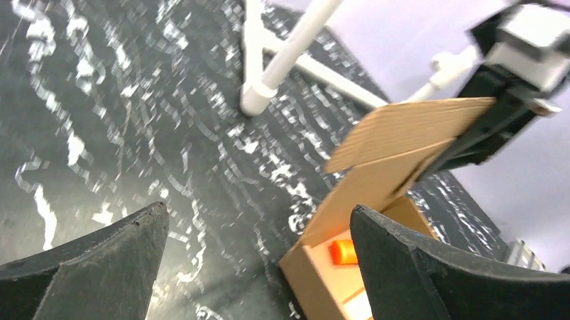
Prompt: Can you see if the box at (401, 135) is left of the fingertips? True or false?
Response: false

Prompt: How far is the box beyond where the jaws currently end, along the gripper axis (centimetres)?
Response: 8.5 centimeters

Prompt: Along the line the hand is pointing, how far ahead of the fingertips does the orange marker lie (centimetres)?
Response: 6.8 centimeters

